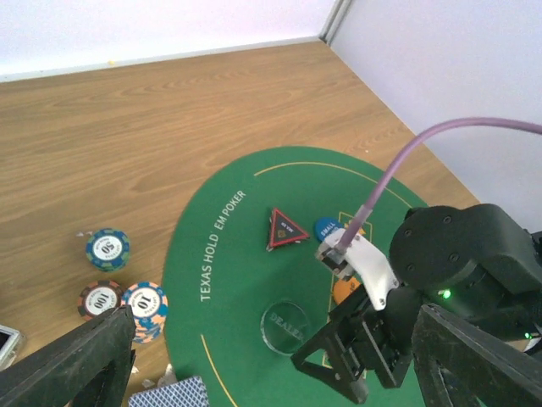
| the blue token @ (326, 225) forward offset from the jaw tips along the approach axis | 35.4 centimetres |
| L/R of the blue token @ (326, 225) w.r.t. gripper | right |
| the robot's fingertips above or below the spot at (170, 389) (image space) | above |
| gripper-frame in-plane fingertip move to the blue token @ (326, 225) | 8.1 centimetres to the right, then 16.0 centimetres down |
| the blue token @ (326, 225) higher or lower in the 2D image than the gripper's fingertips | higher |
